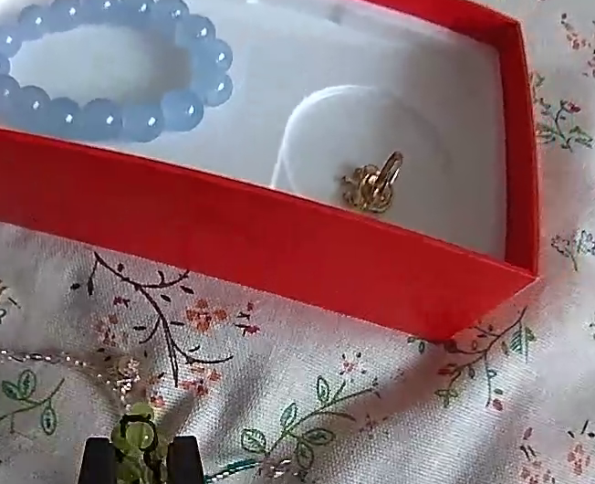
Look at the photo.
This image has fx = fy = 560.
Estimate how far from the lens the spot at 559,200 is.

0.207 m

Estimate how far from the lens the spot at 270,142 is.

0.158 m

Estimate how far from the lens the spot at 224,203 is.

0.130 m

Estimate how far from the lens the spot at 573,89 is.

0.234 m

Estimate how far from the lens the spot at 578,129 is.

0.225 m

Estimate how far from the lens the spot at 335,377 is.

0.168 m

